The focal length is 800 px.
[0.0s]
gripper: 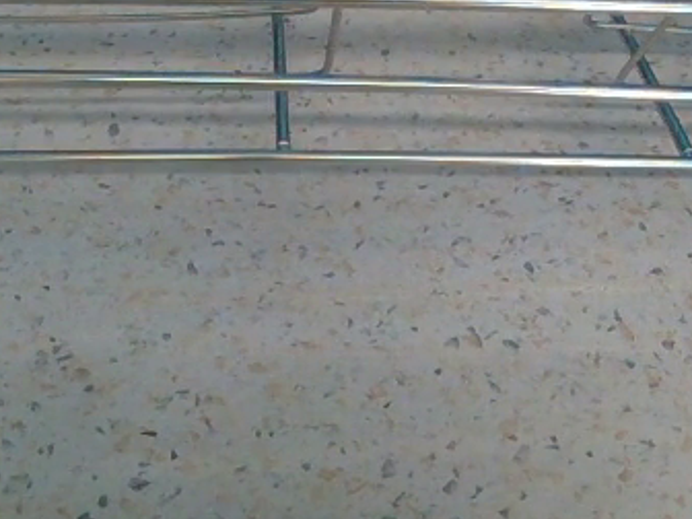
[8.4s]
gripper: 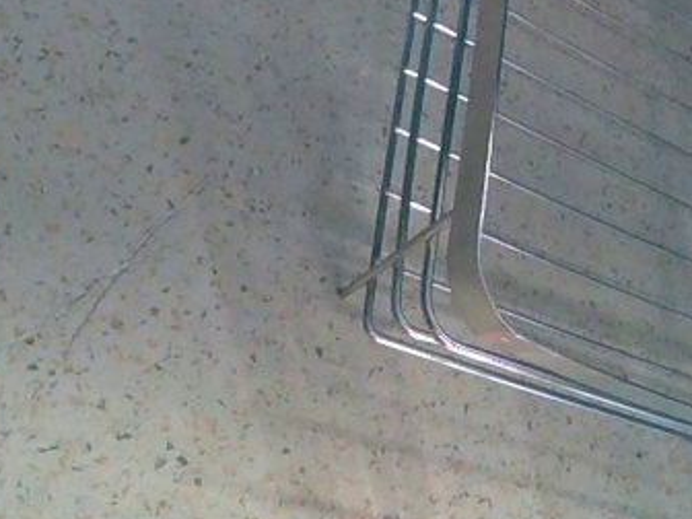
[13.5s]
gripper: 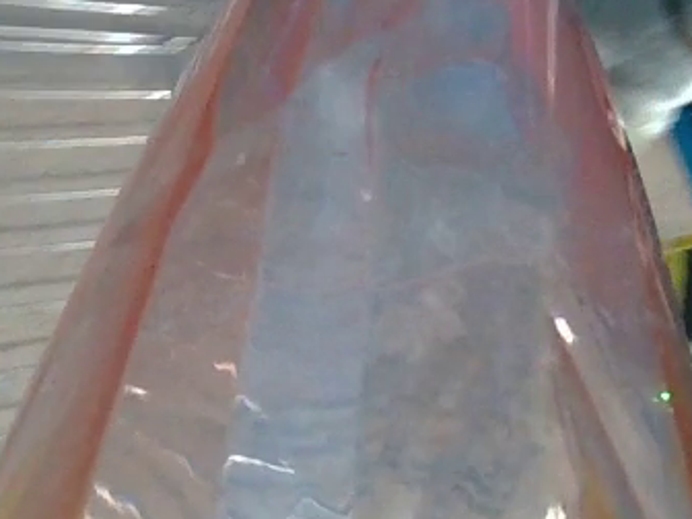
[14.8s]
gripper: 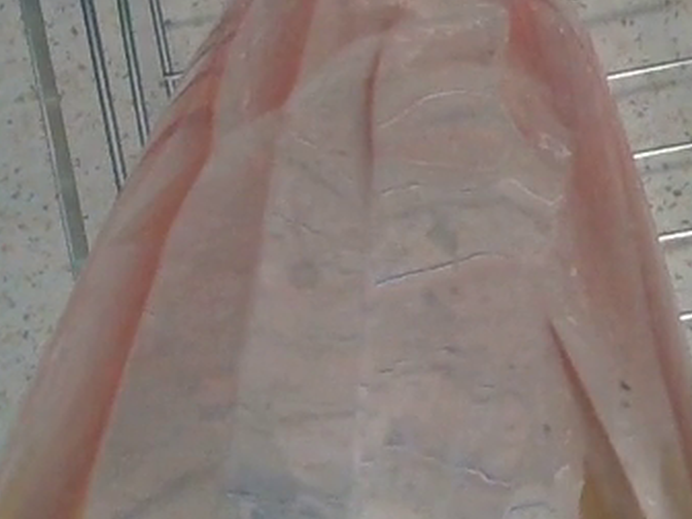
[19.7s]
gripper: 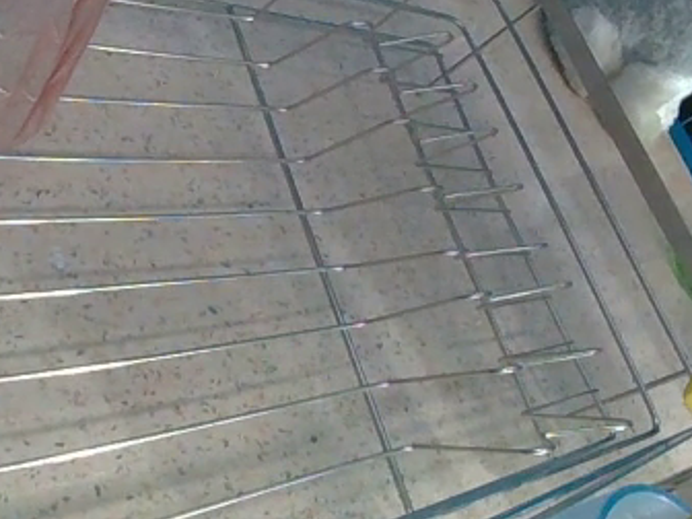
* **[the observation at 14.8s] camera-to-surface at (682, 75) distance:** 0.309 m
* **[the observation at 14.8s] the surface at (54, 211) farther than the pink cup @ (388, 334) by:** 0.239 m
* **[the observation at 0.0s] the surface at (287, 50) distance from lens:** 0.268 m
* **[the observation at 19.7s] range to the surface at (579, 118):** 0.690 m
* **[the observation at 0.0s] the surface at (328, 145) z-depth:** 0.241 m
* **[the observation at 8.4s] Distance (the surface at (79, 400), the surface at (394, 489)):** 0.127 m
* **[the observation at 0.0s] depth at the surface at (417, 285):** 0.212 m
